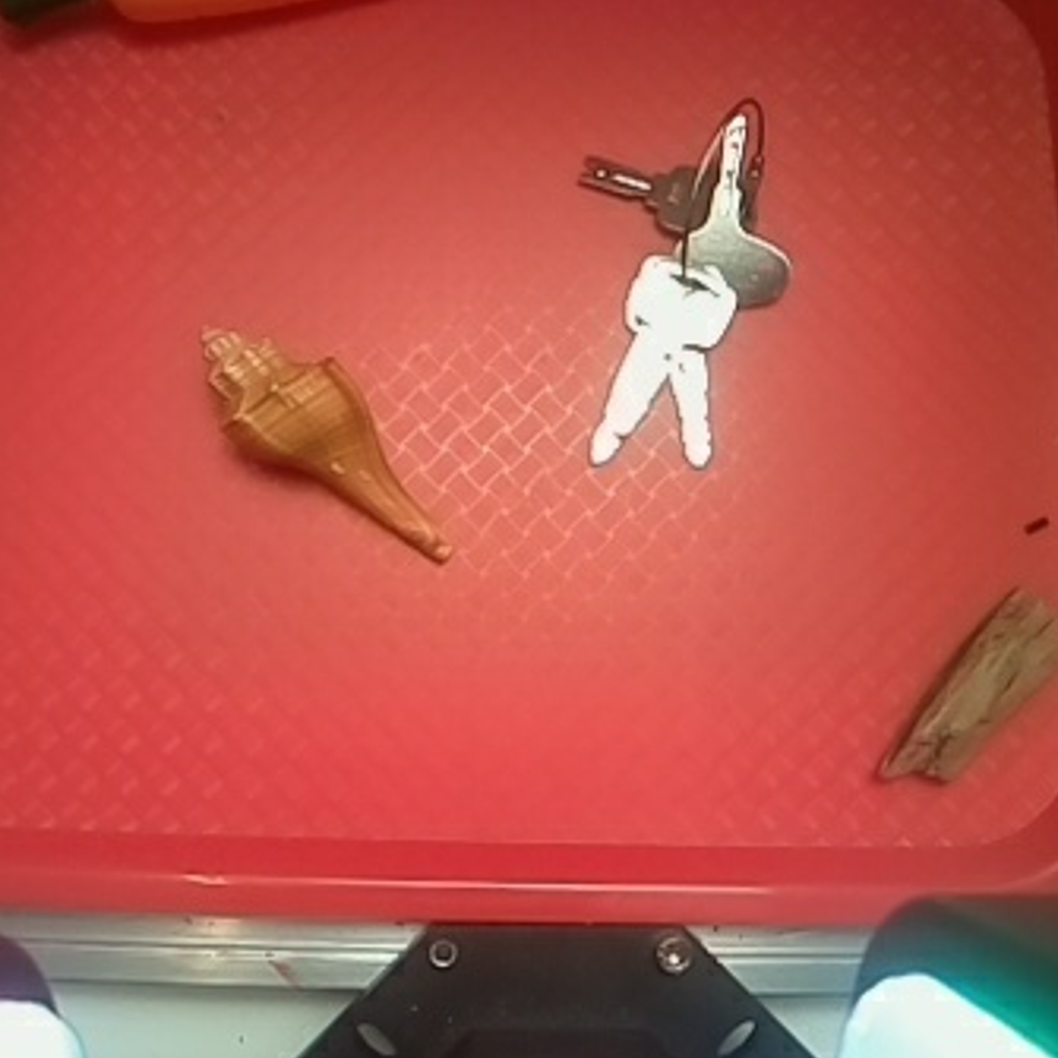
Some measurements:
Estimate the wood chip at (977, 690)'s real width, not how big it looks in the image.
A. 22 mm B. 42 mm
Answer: A.
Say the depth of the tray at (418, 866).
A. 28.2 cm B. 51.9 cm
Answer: A.
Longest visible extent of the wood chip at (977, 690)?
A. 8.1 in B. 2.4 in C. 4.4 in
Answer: B.
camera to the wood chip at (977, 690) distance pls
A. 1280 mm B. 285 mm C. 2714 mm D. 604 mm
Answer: B.
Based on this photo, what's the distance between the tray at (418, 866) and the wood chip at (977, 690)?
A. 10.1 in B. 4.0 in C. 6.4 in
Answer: C.
